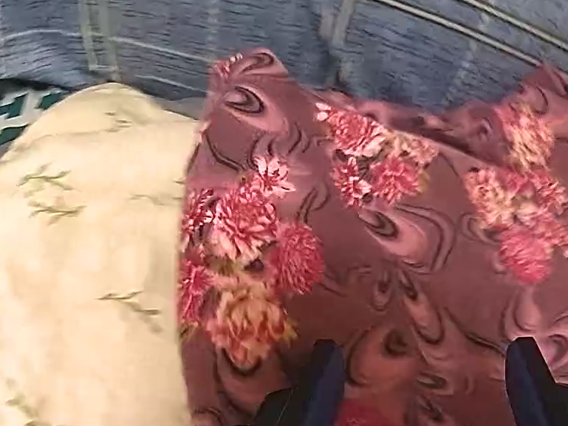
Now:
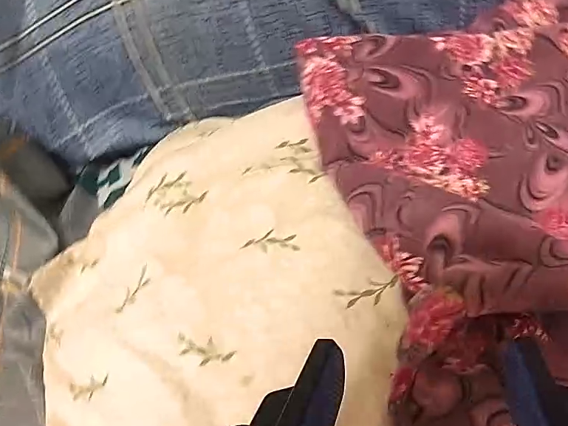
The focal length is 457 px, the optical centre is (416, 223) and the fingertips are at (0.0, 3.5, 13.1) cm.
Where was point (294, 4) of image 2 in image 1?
[272, 5]
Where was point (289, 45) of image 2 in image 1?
[246, 48]
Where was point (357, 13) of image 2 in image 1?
[337, 47]
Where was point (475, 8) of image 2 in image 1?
[467, 94]
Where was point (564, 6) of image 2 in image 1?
[563, 135]
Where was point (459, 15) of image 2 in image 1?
[445, 94]
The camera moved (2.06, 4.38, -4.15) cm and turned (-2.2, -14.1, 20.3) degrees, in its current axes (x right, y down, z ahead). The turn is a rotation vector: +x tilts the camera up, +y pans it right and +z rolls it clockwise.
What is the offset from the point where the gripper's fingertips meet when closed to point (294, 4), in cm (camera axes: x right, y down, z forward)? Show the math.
Same point in image 1: (272, 5)
Lens distortion: too large to triangulate
Depth ~ 28.1 cm
Right of the camera ~ -8.5 cm
Down from the camera ~ -15.1 cm
Offset = (right, down, depth) - fingertips = (-8.5, -15.1, 28.1) - (0.0, 3.5, 13.1) = (-8.5, -18.6, 15.0) cm
Is that point where the fingertips would close? no
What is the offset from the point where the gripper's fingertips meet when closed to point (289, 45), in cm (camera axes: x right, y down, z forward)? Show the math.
Same point in image 1: (246, 48)
Lens distortion: too large to triangulate
Depth ~ 30.0 cm
Right of the camera ~ -9.1 cm
Down from the camera ~ -12.8 cm
Offset = (right, down, depth) - fingertips = (-9.1, -12.8, 30.0) - (0.0, 3.5, 13.1) = (-9.1, -16.3, 16.9) cm
Is that point where the fingertips would close? no
